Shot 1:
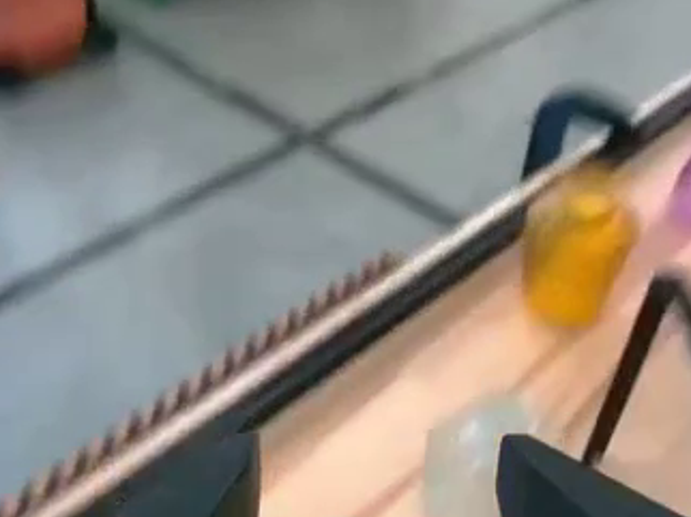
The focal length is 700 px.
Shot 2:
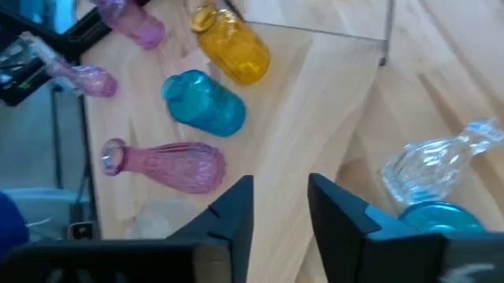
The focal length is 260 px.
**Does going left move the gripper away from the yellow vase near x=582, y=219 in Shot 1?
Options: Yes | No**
Yes

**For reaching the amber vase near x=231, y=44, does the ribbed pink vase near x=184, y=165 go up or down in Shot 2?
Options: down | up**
up

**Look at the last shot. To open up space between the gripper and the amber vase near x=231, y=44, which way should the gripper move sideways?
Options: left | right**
right

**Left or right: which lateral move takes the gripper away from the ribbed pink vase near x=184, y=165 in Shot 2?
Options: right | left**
right

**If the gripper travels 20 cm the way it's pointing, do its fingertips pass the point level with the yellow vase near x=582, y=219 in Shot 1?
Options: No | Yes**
No

